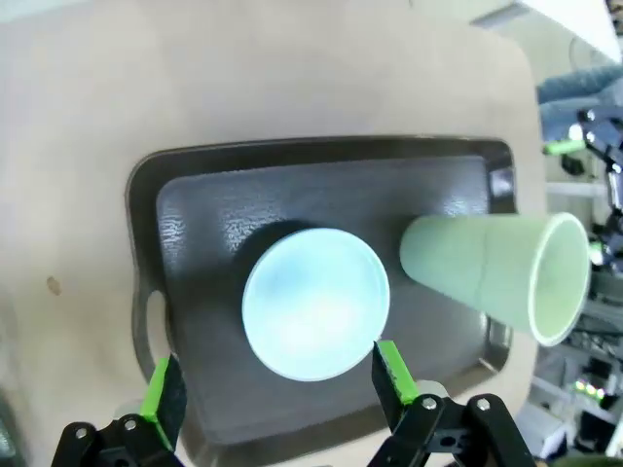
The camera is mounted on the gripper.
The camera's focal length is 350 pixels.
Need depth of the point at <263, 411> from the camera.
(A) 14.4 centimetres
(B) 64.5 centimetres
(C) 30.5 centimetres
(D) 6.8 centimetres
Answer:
(C)
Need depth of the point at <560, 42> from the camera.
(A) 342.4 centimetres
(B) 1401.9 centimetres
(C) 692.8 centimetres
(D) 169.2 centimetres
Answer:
(D)
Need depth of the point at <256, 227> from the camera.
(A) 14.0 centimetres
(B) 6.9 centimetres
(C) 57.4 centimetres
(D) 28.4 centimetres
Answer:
(D)
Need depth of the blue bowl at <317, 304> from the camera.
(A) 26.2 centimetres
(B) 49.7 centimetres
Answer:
(A)
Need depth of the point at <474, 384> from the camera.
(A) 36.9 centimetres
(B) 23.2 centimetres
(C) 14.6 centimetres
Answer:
(A)
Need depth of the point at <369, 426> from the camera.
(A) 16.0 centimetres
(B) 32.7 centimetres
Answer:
(B)
